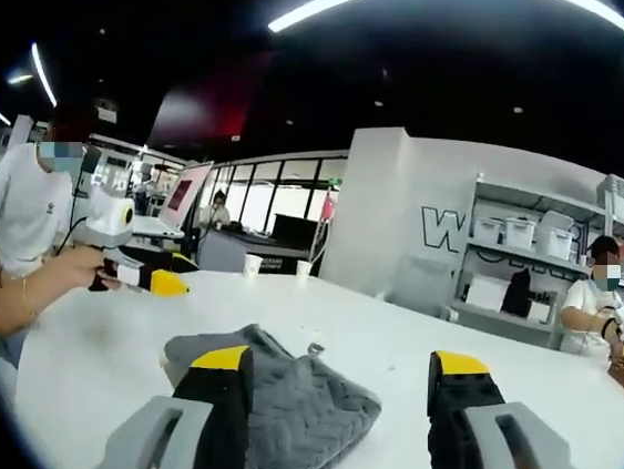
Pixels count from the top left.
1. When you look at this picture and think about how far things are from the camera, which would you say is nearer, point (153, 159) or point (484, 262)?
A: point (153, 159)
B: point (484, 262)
B
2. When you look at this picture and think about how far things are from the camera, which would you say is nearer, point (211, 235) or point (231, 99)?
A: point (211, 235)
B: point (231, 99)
B
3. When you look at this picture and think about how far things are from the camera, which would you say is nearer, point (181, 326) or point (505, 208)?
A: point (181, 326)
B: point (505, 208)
A
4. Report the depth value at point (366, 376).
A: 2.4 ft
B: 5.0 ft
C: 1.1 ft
C
